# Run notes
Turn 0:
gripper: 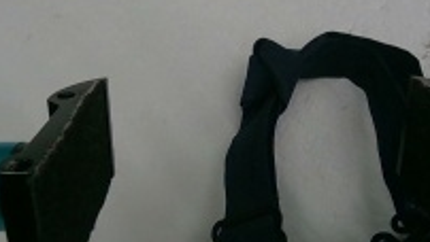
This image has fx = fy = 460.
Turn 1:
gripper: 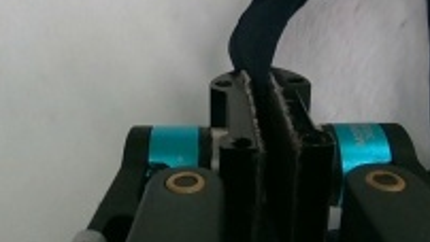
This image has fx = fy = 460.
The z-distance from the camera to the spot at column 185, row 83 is 13 cm.
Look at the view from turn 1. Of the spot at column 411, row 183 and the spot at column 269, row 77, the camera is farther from the spot at column 269, row 77.
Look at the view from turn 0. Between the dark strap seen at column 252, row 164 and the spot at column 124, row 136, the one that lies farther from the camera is the spot at column 124, row 136.
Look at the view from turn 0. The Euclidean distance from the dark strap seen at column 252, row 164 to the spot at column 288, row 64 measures 4 cm.
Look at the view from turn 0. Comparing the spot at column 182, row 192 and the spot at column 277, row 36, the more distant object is the spot at column 277, row 36.
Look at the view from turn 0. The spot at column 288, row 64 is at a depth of 16 cm.
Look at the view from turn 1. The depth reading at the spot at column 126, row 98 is 13 cm.
